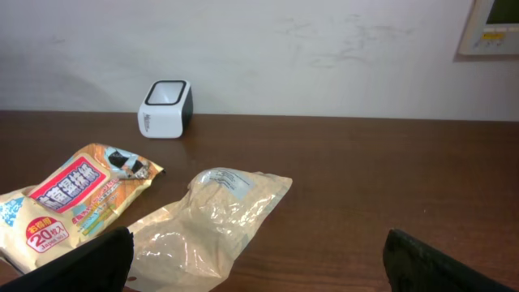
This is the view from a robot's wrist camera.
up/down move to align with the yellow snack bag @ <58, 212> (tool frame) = 12.4 centimetres down
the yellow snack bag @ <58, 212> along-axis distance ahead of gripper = 16.8 centimetres
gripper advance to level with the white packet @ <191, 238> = 14.4 centimetres
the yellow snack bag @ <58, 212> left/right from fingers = 23.0 centimetres to the left
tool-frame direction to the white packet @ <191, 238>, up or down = down
